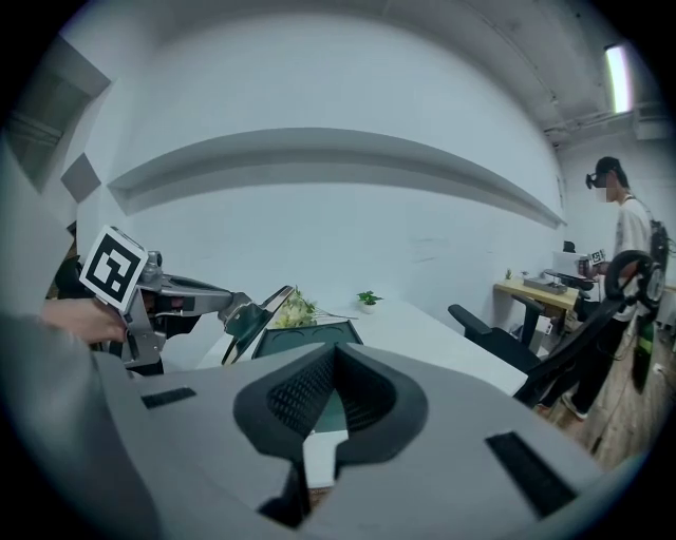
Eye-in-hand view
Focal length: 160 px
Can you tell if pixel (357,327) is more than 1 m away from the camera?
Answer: No.
